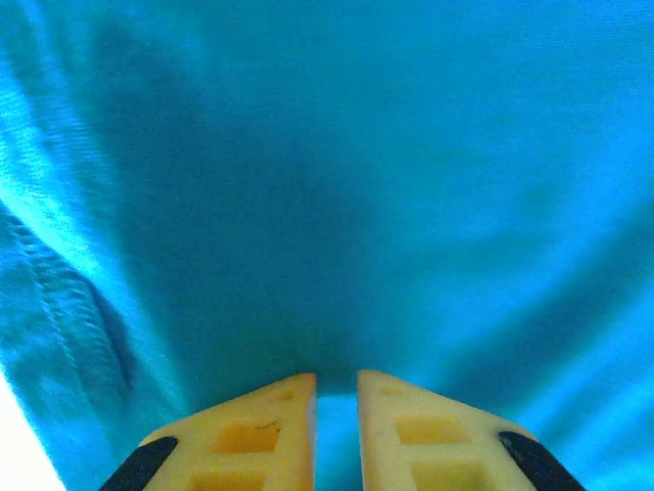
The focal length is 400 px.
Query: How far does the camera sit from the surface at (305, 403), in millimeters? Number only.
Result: 75
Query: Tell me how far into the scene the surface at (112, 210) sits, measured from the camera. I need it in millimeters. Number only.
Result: 76
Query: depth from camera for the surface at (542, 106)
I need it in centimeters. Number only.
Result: 8.8
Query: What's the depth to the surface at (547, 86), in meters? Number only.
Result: 0.086
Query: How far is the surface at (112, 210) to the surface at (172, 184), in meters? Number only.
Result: 0.012
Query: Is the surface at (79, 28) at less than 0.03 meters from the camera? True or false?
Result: False
